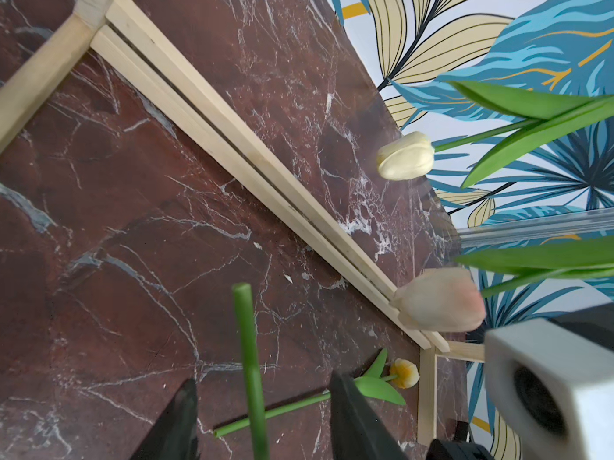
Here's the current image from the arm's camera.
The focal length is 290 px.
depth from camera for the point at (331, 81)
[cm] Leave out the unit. 42.9
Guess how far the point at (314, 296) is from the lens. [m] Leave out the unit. 0.328
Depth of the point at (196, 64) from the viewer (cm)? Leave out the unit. 24.0
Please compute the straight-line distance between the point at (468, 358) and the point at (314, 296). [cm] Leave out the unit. 32.5
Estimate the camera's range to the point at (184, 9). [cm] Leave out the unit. 23.6
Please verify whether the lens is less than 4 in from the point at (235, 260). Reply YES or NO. NO
